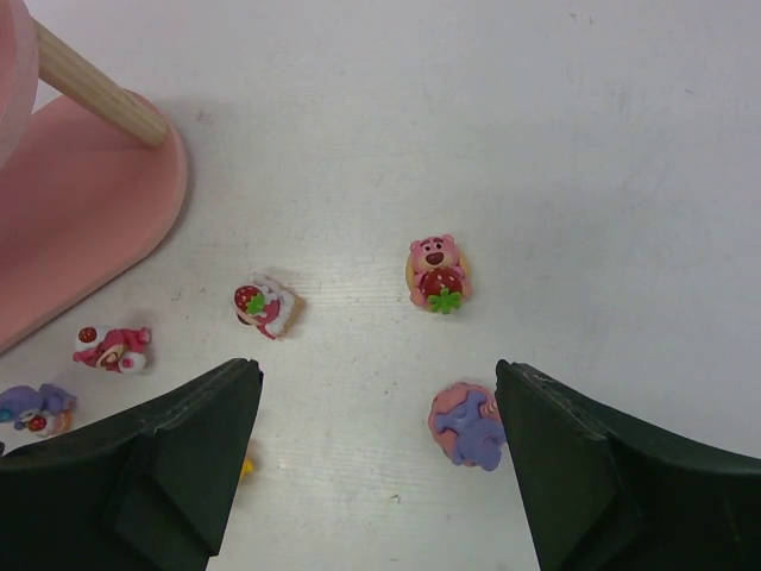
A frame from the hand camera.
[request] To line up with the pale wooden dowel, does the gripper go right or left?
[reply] left
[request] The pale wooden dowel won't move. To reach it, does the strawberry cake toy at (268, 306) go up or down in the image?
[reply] up
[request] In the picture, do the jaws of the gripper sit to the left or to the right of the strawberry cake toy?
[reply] right
